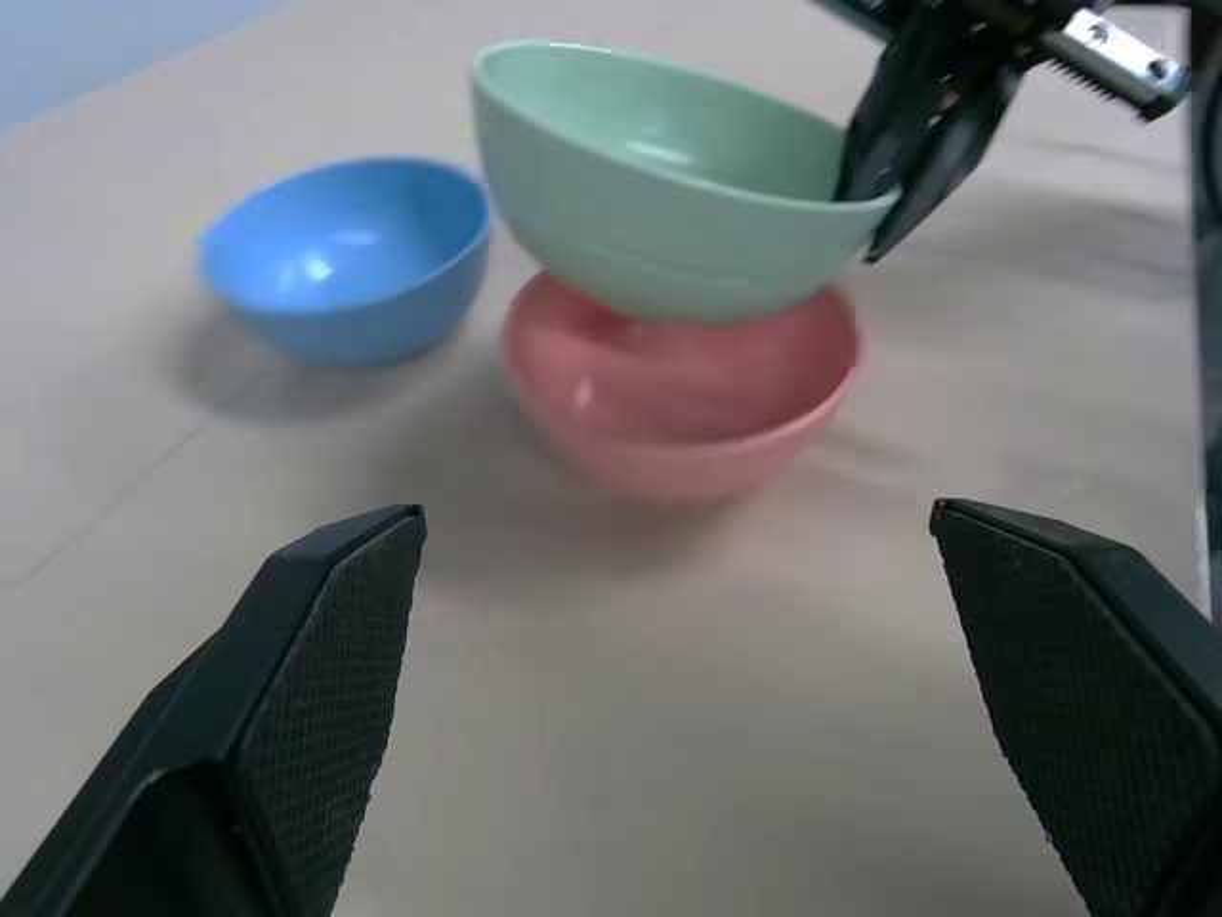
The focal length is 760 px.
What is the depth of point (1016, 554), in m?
0.08
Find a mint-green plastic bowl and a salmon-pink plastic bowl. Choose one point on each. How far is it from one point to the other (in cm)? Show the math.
Mint-green plastic bowl: pixel (663, 186), depth ≈ 19.8 cm
Salmon-pink plastic bowl: pixel (676, 411), depth ≈ 30.4 cm
Gap in the image plane ≈ 5.4 cm
Depth gap = 30.4 − 19.8 = 10.6 cm
Total distance = √(gap in the image plane² + depth gap²) = √(5.4² + 10.6²) = 11.9 cm
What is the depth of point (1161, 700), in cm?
6.1
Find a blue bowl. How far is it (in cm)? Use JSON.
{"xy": [350, 262], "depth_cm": 39.5}
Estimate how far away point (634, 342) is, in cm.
31.8
